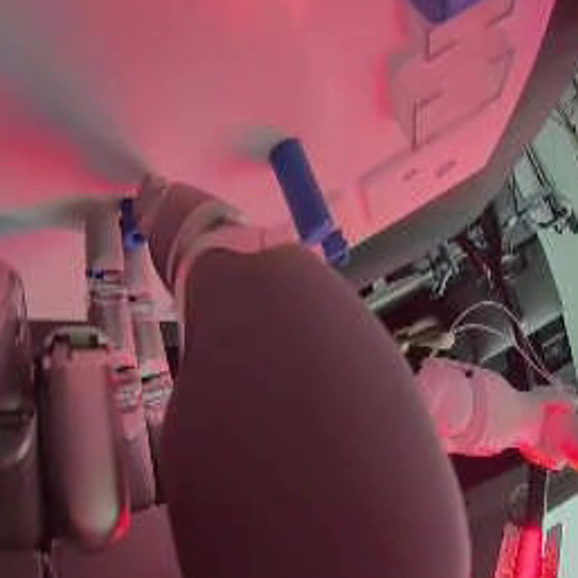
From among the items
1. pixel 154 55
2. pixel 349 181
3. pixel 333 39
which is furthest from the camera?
pixel 349 181

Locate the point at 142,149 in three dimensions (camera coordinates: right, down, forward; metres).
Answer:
(-0.053, -0.044, 0.102)

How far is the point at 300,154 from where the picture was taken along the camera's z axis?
135 mm

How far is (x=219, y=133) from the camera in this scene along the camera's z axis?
0.118m

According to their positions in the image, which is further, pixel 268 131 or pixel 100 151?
pixel 268 131

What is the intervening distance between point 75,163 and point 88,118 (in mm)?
18

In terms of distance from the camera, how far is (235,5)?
0.078 metres

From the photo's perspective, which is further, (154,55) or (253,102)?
(253,102)

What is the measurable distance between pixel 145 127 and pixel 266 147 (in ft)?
0.200

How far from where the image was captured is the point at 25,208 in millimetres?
88

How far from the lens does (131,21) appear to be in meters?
0.065

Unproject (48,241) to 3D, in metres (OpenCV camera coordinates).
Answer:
(-0.110, -0.021, 0.110)

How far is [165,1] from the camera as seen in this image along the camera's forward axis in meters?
0.067

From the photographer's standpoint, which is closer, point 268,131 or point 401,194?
point 268,131

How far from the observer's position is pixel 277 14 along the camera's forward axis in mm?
88

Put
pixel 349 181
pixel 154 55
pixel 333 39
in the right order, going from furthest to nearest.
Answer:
pixel 349 181, pixel 333 39, pixel 154 55

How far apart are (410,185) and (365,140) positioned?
111mm

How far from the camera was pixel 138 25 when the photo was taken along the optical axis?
0.067m

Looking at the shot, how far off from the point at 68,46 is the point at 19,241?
82 mm

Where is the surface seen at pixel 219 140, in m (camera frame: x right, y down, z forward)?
(-0.027, -0.051, 0.121)

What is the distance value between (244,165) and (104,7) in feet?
0.295

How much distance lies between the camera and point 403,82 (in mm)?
142

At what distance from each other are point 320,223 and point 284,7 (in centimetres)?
6.7
